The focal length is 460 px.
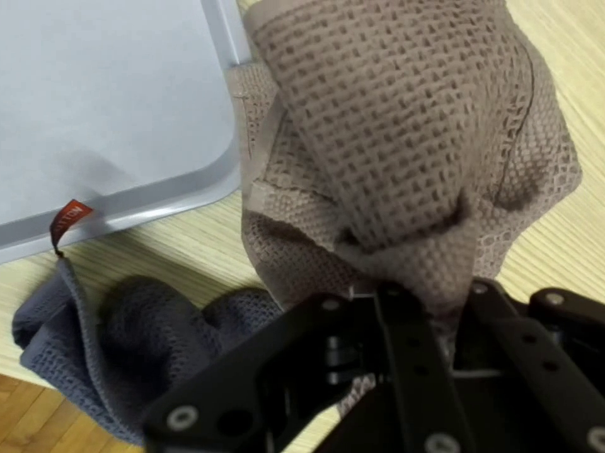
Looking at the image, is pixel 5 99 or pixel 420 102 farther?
pixel 5 99

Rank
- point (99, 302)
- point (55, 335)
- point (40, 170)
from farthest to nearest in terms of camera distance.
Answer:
point (99, 302)
point (40, 170)
point (55, 335)

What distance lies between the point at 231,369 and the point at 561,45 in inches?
13.46

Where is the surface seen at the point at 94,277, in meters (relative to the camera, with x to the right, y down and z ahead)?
(-0.147, 0.036, 0.335)

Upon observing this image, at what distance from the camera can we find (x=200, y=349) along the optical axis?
1.038ft

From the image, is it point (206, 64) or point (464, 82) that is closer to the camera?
point (464, 82)

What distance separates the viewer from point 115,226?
30.3 cm

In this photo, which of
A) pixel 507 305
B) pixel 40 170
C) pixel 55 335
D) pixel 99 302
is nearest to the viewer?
pixel 507 305

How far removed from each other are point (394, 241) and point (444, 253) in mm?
14

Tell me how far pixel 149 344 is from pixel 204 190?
107 millimetres

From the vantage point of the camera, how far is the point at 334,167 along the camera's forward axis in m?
0.130

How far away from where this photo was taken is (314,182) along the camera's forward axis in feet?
0.489

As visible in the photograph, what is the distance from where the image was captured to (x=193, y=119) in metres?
0.298

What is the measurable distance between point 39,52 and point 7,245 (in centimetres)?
12.0

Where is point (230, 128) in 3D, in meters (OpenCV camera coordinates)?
(-0.047, -0.065, 0.304)

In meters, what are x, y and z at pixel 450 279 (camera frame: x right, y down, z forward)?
(0.041, 0.015, 0.124)

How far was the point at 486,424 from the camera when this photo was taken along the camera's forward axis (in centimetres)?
8.1

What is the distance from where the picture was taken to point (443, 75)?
0.407 feet

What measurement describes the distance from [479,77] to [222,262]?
25.7 centimetres

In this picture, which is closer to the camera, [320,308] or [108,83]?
[320,308]

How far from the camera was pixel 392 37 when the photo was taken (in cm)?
12.3

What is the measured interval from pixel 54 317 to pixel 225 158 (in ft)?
0.454

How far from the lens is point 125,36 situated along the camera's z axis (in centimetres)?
27.1
